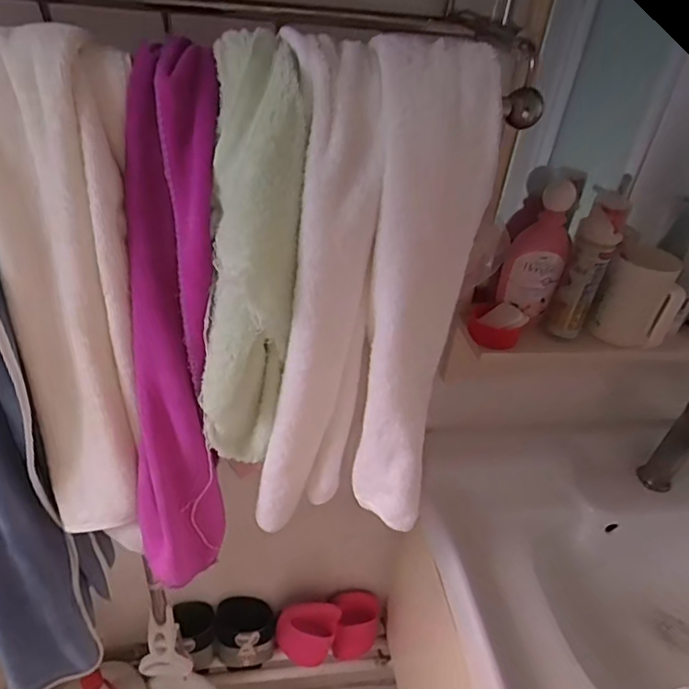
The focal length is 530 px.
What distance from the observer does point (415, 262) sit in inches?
15.69

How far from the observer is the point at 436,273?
0.41 metres

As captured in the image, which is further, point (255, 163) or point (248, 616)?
point (248, 616)

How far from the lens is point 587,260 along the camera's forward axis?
2.089 ft

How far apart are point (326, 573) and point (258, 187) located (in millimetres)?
949

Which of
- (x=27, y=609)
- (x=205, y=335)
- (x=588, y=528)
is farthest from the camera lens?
(x=588, y=528)

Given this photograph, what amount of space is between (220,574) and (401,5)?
1.01 m

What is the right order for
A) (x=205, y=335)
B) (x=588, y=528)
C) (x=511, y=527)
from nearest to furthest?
1. (x=205, y=335)
2. (x=588, y=528)
3. (x=511, y=527)

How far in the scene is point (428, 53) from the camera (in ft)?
1.23

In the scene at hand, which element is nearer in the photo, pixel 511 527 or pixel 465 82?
pixel 465 82

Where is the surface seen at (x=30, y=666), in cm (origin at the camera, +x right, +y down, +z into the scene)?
(-36.4, 37.4, 61.8)

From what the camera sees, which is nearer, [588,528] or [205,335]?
[205,335]

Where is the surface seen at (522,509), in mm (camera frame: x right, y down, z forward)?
(324, 301, 972)

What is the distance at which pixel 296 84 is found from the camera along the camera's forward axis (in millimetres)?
346

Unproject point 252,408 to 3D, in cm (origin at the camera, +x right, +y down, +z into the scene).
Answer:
(-7.9, 5.4, 45.5)

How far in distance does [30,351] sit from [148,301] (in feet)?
0.42

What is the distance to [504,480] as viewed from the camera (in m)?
0.97

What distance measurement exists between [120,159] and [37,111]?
0.06 m

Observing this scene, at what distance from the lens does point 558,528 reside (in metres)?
0.94

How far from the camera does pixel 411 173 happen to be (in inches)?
14.62

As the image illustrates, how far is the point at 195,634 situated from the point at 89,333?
89.4cm

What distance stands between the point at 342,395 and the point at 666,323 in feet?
1.50

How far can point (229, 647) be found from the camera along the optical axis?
3.536ft
